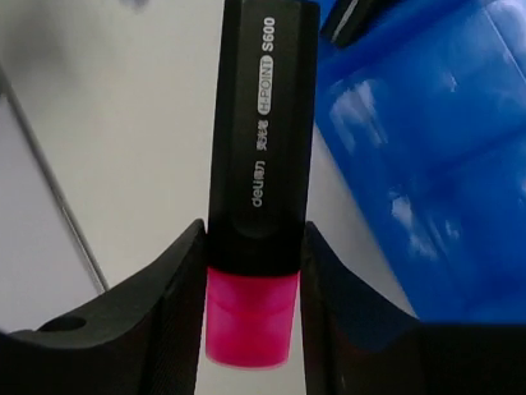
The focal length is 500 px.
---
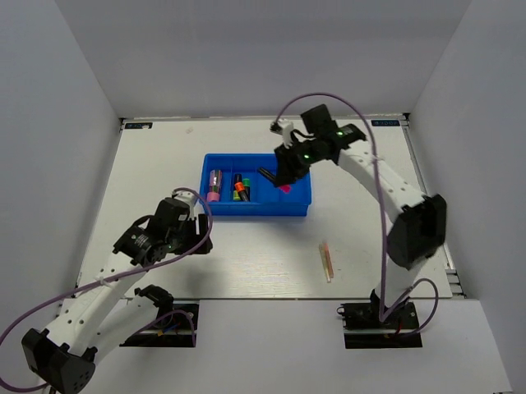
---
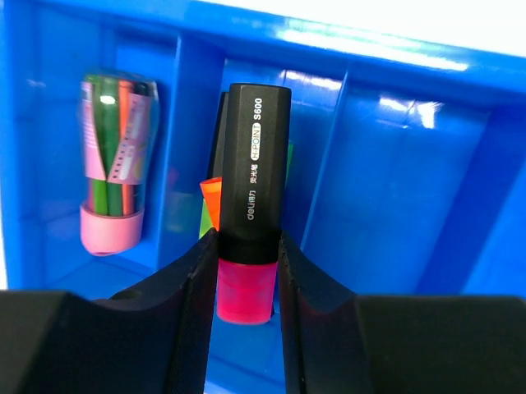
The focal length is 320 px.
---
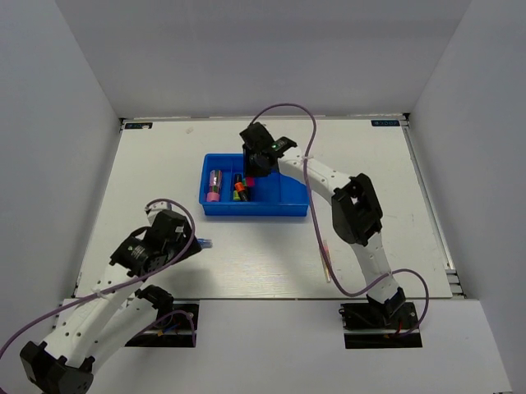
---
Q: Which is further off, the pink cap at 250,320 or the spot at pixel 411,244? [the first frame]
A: Probably the spot at pixel 411,244.
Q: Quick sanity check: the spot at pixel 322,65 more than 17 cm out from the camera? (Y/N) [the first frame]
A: Y
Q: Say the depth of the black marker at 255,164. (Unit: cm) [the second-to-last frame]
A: The depth is 12.5 cm.
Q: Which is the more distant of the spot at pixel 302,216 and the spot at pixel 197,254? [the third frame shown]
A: The spot at pixel 302,216 is the more distant one.
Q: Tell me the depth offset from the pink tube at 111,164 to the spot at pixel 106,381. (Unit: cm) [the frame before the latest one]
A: Approximately -17.1 cm.
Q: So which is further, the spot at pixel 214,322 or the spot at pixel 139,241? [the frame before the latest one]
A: I'd go with the spot at pixel 139,241.
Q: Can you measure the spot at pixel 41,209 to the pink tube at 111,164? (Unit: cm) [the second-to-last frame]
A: Just about 5.1 cm.
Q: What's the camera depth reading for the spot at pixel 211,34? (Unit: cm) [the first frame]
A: Roughly 36.2 cm from the viewpoint.
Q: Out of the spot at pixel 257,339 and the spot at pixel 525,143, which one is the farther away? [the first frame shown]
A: My answer is the spot at pixel 525,143.
